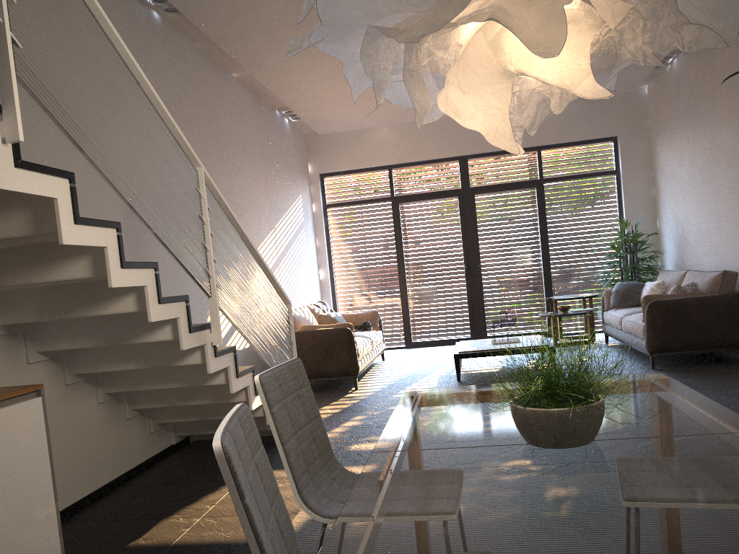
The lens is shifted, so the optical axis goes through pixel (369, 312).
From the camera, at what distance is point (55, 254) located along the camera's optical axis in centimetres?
275

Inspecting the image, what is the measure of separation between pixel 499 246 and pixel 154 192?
24.9 feet

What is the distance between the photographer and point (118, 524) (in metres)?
3.44

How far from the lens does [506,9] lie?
4.45 ft

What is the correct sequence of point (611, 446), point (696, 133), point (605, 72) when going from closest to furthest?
point (611, 446) < point (605, 72) < point (696, 133)

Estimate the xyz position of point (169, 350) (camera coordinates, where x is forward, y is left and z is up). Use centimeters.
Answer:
(364, 114, -22)

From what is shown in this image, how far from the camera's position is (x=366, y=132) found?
9.96 meters

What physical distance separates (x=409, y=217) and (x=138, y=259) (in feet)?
19.8

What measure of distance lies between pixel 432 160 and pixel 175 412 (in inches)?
259

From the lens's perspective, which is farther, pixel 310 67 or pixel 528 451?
pixel 310 67

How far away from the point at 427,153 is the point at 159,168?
285 inches

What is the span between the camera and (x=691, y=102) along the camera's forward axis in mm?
7592

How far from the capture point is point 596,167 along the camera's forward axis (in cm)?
963

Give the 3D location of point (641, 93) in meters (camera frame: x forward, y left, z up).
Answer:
(9.31, -3.96, 3.19)

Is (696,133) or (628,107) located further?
(628,107)

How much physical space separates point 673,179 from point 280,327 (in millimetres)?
6298

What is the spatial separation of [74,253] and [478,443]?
1.96 meters

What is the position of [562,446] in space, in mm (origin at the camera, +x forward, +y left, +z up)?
(1587, -479, -333)

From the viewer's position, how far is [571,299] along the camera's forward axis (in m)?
8.91

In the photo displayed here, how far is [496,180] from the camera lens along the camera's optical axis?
9871 mm

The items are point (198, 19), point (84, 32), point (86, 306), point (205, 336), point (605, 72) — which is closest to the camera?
point (605, 72)

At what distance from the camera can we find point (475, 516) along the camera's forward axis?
1220 millimetres

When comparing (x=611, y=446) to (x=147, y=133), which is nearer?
(x=611, y=446)
